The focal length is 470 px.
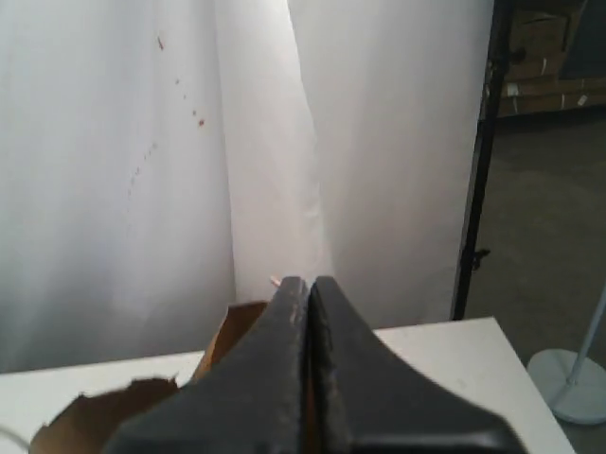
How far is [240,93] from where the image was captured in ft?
2.095

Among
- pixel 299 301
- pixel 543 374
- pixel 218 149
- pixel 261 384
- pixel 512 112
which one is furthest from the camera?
pixel 512 112

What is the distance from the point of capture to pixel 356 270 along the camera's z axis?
92.3 centimetres

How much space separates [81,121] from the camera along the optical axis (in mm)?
690

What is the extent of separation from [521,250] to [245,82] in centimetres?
193.0

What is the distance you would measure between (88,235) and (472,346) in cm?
64.6

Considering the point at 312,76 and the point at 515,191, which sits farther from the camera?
the point at 515,191

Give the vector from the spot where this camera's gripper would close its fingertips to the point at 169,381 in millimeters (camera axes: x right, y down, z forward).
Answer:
(-115, 116, 284)

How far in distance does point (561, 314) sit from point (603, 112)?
233.2cm

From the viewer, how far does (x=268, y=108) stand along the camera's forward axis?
0.641 meters

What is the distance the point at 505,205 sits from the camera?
251.2 cm

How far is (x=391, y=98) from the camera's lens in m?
0.768

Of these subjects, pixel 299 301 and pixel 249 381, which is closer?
pixel 249 381

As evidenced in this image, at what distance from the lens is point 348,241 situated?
886mm

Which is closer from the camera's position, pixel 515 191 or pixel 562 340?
pixel 562 340

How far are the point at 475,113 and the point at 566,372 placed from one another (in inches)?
44.94

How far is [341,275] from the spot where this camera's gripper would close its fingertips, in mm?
812

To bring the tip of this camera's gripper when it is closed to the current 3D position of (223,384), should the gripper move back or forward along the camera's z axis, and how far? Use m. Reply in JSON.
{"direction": "back", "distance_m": 0.052}

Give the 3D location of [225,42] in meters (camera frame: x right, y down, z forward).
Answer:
(-0.100, -0.217, 0.615)

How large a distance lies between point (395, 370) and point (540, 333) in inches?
76.06

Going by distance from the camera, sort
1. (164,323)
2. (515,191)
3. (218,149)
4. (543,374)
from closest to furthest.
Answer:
(218,149) → (164,323) → (543,374) → (515,191)

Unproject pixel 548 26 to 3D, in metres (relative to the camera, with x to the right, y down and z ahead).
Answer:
(1.507, -1.104, 2.878)

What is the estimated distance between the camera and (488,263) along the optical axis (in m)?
2.109

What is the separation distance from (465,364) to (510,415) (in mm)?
90

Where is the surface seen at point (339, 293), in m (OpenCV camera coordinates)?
(0.008, 0.019, 0.103)

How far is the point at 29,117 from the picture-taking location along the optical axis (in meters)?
0.678

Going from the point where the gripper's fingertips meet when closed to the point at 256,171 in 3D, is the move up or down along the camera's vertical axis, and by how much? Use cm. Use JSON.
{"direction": "up", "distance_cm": 8.7}
